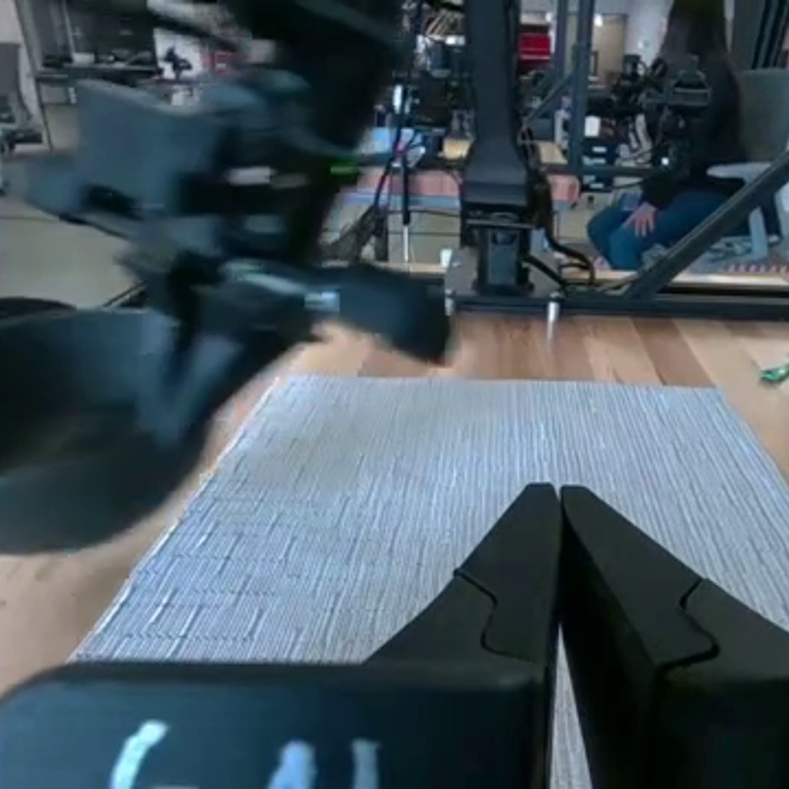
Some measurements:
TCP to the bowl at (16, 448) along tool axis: 20.9 centimetres
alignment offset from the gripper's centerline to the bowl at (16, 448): 24.2 centimetres to the left / 7.9 centimetres down
